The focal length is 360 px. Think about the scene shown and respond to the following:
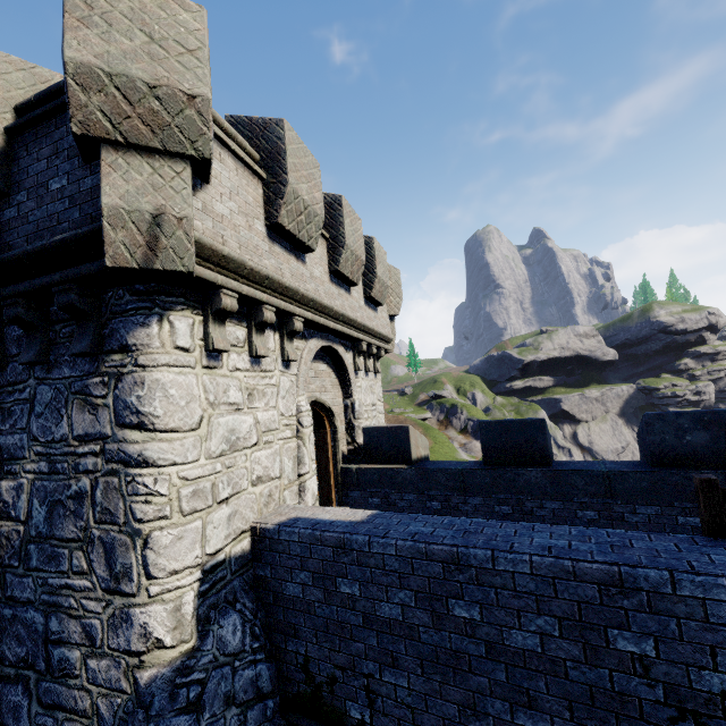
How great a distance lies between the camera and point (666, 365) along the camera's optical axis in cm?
7156

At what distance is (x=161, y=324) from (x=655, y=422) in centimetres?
828

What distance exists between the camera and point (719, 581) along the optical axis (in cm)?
302

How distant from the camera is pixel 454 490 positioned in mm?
8047

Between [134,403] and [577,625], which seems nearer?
[577,625]

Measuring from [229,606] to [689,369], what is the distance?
299ft

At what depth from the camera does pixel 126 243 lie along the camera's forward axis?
4.00 m

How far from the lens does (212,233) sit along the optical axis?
4801 mm

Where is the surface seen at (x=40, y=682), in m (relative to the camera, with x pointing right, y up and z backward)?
(-4.10, -4.06, -4.62)

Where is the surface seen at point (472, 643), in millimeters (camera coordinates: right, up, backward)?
(1186, -3042, -3934)

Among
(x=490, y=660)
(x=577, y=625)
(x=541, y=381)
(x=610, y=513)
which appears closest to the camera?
(x=577, y=625)

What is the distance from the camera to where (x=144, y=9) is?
13.1 ft

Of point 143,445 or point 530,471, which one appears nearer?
point 143,445

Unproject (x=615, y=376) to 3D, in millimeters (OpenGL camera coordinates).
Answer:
(54104, -2796, -77812)

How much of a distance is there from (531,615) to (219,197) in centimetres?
623

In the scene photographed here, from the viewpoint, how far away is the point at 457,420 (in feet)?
193

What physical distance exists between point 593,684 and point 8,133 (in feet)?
29.8

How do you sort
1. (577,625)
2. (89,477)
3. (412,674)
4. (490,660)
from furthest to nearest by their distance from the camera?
1. (89,477)
2. (412,674)
3. (490,660)
4. (577,625)

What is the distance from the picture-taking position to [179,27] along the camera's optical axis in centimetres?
413

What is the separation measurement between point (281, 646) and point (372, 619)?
1.67 meters

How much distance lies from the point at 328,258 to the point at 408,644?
23.9 ft

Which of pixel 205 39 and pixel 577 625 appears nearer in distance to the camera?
pixel 577 625

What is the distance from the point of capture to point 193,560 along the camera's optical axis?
450 centimetres
